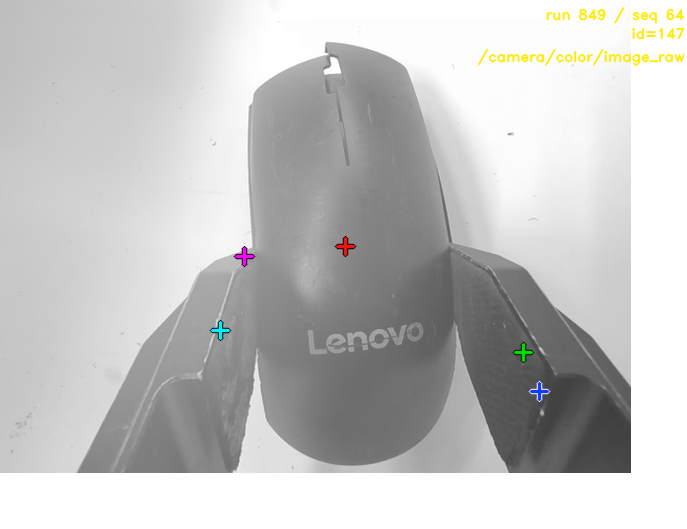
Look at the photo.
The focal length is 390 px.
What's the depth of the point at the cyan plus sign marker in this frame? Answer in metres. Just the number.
0.062
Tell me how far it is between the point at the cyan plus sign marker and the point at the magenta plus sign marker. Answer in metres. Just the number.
0.031
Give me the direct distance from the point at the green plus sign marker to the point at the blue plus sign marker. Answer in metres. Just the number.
0.006
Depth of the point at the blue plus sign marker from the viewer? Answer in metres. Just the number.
0.058
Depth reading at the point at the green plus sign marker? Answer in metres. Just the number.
0.061
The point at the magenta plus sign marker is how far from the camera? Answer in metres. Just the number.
0.092
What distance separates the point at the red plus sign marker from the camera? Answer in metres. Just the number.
0.087
